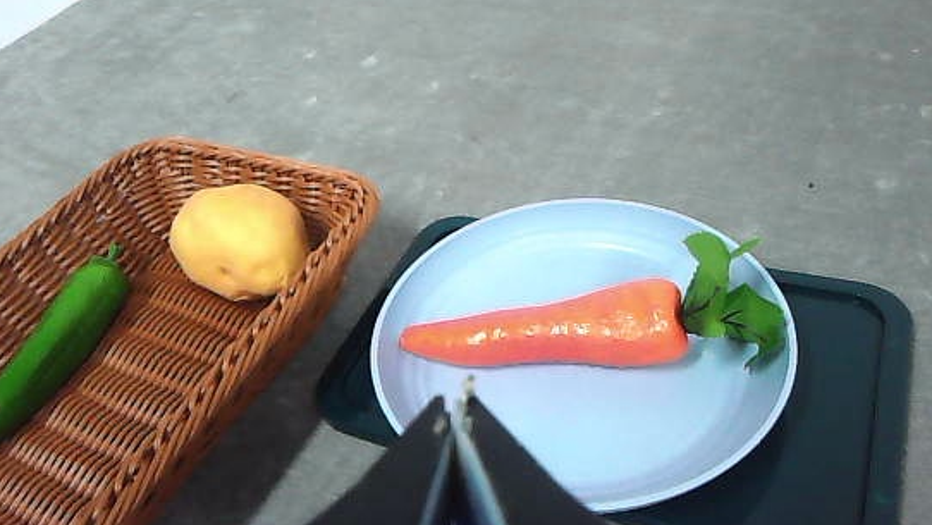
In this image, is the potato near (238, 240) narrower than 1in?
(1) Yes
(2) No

(2) No

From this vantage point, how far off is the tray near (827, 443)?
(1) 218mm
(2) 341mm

(2) 341mm

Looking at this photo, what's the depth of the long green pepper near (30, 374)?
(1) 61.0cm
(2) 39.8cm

(2) 39.8cm

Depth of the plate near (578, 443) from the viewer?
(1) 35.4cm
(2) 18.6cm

(1) 35.4cm

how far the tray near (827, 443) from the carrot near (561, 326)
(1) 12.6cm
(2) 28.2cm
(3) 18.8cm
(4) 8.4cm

(1) 12.6cm

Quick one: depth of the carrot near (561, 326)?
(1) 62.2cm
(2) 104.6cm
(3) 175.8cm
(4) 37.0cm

(4) 37.0cm

